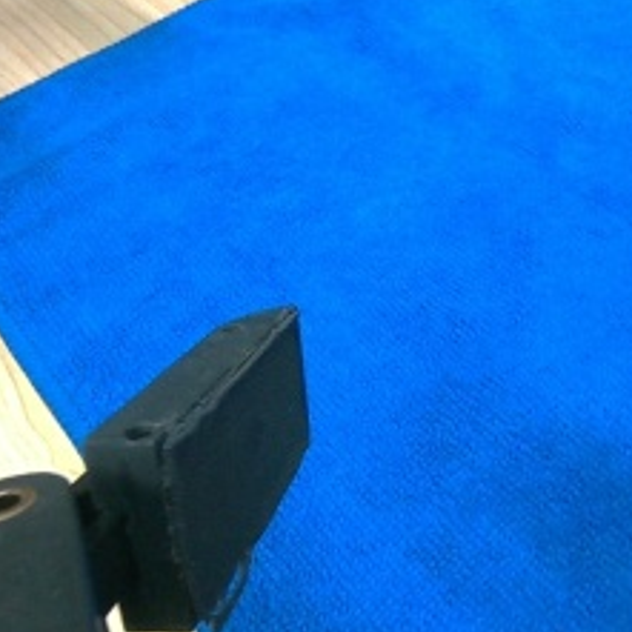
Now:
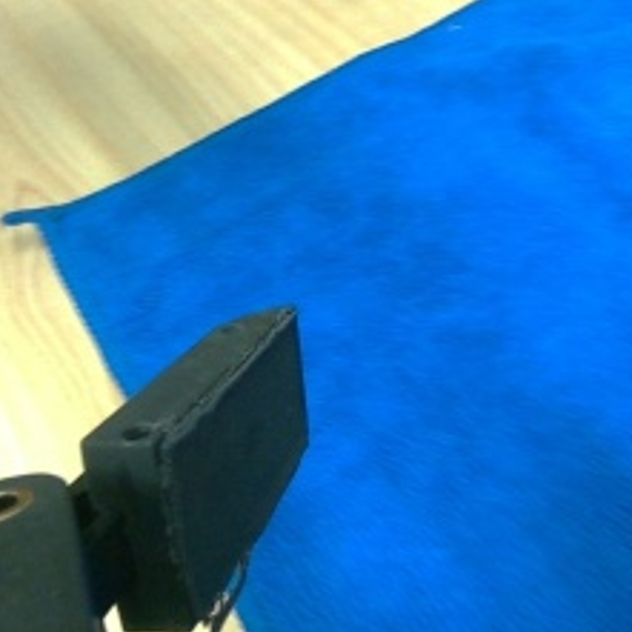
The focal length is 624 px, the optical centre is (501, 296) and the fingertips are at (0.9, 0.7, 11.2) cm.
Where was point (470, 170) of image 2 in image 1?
[298, 86]
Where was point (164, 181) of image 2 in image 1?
[9, 112]
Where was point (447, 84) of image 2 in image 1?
[280, 18]
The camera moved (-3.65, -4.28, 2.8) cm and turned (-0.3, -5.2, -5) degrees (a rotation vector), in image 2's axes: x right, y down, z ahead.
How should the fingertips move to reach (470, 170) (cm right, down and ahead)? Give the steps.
Same point in image 1: (298, 86)
Lens distortion: small
With the camera's turn undone = (298, 86) rotated by (0.3, 5.2, 5) degrees = (377, 73)
Disparity in y = 73 - 170 = -97 px
Pixels from centre = 73 - 296 = -223 px
Depth = (focal length · move down - pixels from centre · move ahead) / disparity = (624 · (-4.28) - (-223) · 2.8) / (-97) = (-2670.72 - (-624.4)) / (-97) = -2046.32 / (-97) = 21.1 cm
Right of the camera = (x - centre x) · depth / focal length = (470 - 501) · 21.1 / 624 = -1.0 cm
Down from the camera = (y - centre y) · depth / focal length = (170 - 296) · 21.1 / 624 = -4.3 cm
Offset = (right, down, depth) - fingertips = (-1.0, -4.3, 21.1) - (0.9, 0.7, 11.2) = (-1.9, -5.0, 9.9) cm
Would the fingertips close on that exact spot? no
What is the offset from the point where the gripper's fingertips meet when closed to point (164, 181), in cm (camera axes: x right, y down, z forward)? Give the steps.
Same point in image 1: (9, 112)
Lens distortion: small
With the camera's turn undone = (9, 112) rotated by (0.3, 5.2, 5) degrees = (111, 83)
Disparity in y = 83 - 181 = -98 px
Pixels from centre = 83 - 296 = -213 px
Depth = (focal length · move down - pixels from centre · move ahead) / disparity = (624 · (-4.28) - (-213) · 2.8) / (-98) = (-2670.72 - (-596.4)) / (-98) = -2074.32 / (-98) = 21.2 cm
Right of the camera = (x - centre x) · depth / focal length = (164 - 501) · 21.2 / 624 = -11.4 cm
Down from the camera = (y - centre y) · depth / focal length = (181 - 296) · 21.2 / 624 = -3.9 cm
Offset = (right, down, depth) - fingertips = (-11.4, -3.9, 21.2) - (0.9, 0.7, 11.2) = (-12.3, -4.6, 10.0) cm
Would the fingertips close on that exact spot? no
